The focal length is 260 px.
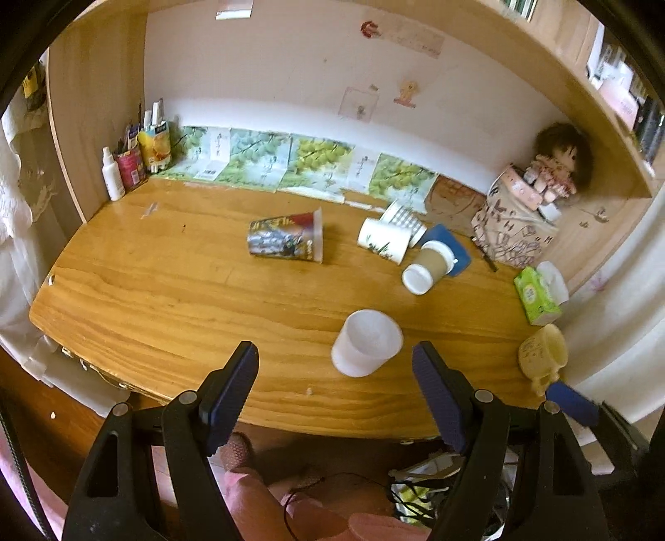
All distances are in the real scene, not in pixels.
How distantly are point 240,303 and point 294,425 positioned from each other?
7.23 inches

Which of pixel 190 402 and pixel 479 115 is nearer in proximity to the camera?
pixel 190 402

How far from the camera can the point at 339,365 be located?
0.31 metres

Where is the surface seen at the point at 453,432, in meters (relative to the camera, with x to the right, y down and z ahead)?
(0.038, 0.049, 0.064)

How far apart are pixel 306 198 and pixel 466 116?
413 millimetres

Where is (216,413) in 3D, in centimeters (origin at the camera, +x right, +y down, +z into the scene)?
(-3.6, 4.2, 6.5)

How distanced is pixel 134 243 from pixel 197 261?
0.15m

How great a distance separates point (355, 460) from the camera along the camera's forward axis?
0.82m

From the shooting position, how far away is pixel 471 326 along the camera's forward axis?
41.5 cm

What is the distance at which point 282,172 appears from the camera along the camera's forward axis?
57.3cm

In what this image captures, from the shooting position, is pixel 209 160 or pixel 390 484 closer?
pixel 209 160

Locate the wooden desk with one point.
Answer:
(166,291)

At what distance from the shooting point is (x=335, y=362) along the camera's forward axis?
0.32 metres

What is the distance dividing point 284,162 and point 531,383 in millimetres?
736

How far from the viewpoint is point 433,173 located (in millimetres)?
552

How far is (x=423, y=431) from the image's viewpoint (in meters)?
0.29

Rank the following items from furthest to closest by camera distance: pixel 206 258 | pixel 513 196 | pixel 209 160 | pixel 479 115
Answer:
pixel 209 160
pixel 513 196
pixel 479 115
pixel 206 258

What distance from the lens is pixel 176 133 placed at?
1.597 feet
